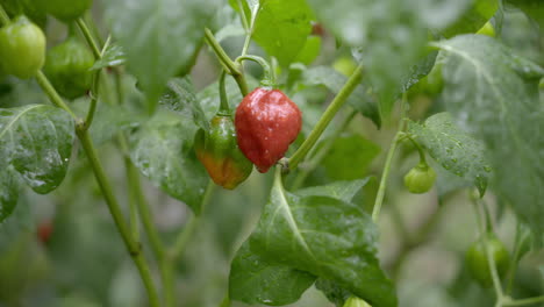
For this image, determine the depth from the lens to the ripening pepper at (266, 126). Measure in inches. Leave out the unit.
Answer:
16.8
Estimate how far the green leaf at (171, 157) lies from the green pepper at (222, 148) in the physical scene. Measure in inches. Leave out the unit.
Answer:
2.5
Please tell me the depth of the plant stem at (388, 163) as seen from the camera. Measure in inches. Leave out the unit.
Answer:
18.1
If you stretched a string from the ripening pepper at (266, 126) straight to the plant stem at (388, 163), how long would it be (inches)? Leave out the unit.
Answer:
3.0
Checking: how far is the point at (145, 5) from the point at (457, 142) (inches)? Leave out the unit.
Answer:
7.9
